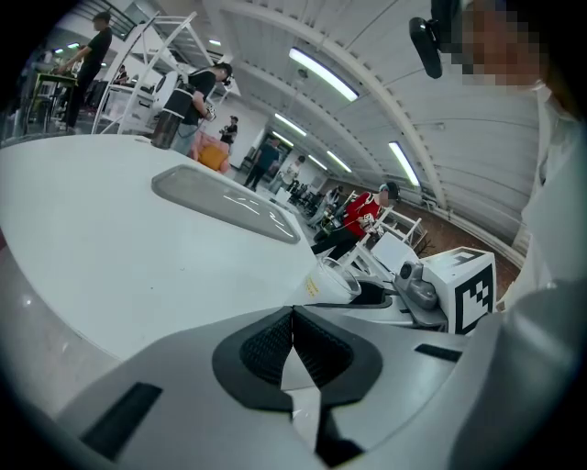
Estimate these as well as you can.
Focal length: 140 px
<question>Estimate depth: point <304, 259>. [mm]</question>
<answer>Somewhere near 333 mm.</answer>
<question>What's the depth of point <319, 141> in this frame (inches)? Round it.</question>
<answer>Depth: 178 in.</answer>
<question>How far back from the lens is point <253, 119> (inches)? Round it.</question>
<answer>Around 185 in.</answer>
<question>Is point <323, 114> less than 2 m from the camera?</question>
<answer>Nope</answer>
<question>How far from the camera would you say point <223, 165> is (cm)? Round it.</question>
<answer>That's 187 cm.</answer>
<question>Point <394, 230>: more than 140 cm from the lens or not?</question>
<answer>Yep</answer>
